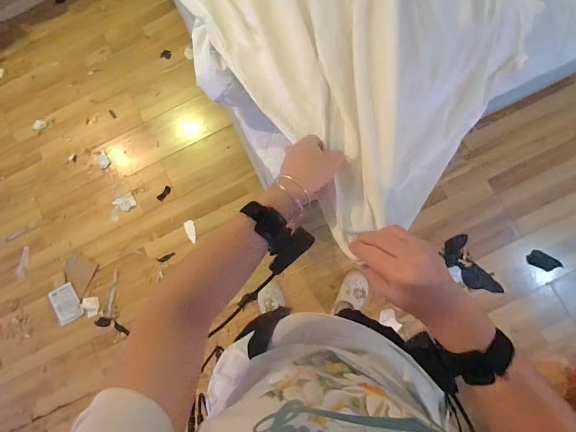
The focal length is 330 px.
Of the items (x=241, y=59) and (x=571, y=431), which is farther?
(x=241, y=59)

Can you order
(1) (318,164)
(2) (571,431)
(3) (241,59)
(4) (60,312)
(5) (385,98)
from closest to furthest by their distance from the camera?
(2) (571,431) → (1) (318,164) → (5) (385,98) → (3) (241,59) → (4) (60,312)

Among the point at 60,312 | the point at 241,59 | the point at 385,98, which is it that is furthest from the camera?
the point at 60,312

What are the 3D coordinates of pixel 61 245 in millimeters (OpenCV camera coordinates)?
(-1032, 134, 1438)

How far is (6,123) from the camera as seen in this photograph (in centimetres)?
156.9

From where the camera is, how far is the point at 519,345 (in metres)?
1.433

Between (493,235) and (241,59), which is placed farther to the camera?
(493,235)

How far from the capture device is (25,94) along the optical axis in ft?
5.257

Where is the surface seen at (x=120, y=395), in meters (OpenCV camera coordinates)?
(-0.136, 0.145, 0.259)

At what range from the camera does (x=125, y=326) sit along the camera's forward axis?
4.700 feet

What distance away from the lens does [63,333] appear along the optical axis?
1351 mm

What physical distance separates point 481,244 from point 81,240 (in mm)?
1752

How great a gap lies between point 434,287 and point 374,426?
0.158 m

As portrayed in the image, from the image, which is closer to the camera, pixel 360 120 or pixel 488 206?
pixel 360 120

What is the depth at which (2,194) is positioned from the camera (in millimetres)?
1476

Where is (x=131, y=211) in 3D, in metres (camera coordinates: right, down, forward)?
(-0.721, -0.020, 1.476)

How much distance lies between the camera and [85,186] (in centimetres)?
151.3

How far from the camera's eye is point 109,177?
1.521 m

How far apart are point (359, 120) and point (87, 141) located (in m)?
1.512

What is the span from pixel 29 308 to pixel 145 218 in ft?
2.001

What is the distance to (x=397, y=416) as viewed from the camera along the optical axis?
0.274 meters

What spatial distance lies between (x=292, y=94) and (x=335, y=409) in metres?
0.504

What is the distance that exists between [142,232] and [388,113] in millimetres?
1262
